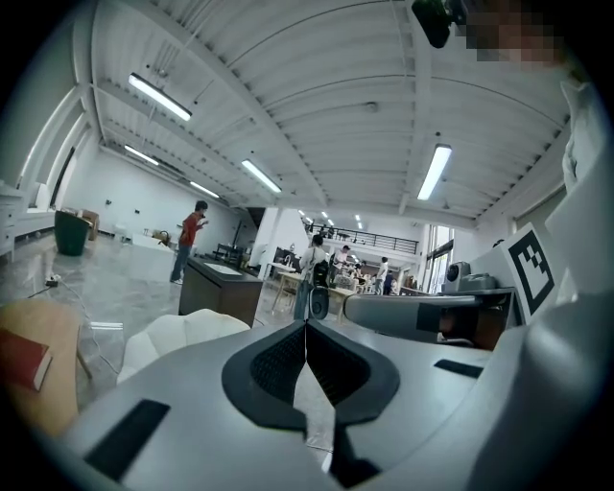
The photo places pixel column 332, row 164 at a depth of 2.5 meters.
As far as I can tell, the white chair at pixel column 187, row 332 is 0.7 meters from the camera.
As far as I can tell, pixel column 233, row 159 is 2.9 meters from the camera.
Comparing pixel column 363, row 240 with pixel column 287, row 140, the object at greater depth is pixel column 363, row 240.
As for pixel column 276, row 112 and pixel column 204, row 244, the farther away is pixel column 204, row 244.
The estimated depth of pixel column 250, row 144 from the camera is 2.3 meters.
